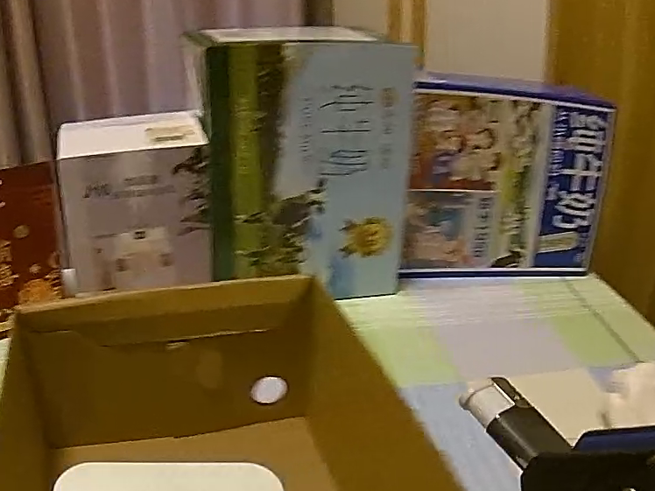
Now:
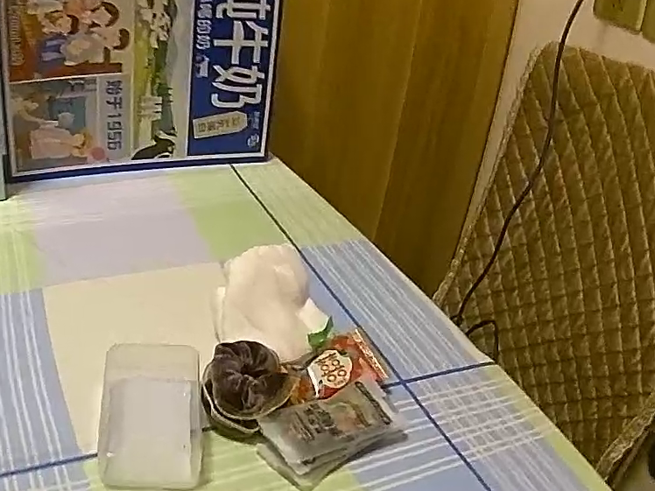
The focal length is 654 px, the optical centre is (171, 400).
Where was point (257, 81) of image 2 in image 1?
[589, 207]
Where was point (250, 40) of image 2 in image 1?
[587, 171]
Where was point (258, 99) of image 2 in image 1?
[588, 222]
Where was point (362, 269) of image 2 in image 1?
out of view
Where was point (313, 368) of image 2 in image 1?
out of view
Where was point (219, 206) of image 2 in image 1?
[569, 317]
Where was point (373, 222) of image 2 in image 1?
hidden
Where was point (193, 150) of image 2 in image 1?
[536, 262]
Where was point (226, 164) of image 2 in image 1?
[558, 276]
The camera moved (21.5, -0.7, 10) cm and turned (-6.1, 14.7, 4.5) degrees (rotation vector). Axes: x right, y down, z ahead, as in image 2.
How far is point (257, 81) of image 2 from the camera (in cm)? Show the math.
Same point in image 1: (589, 207)
Lens distortion: too large to triangulate
Depth ≈ 61.8 cm
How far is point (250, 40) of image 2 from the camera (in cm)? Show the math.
Same point in image 1: (587, 171)
Lens distortion: too large to triangulate
Depth ≈ 58.3 cm
